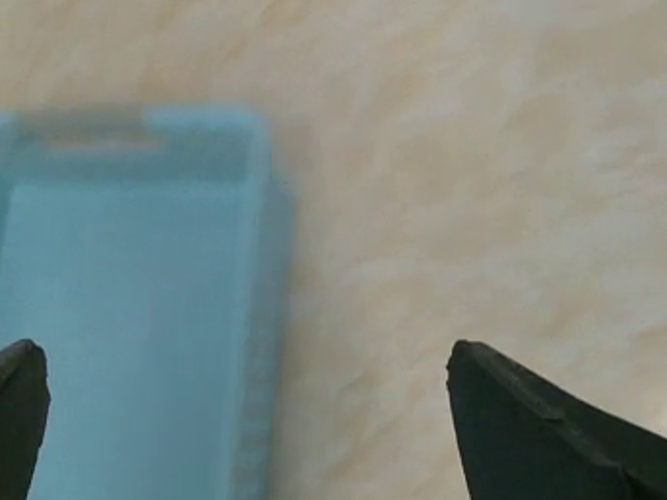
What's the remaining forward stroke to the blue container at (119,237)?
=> 222 mm
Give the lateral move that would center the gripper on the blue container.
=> Left: 87 mm
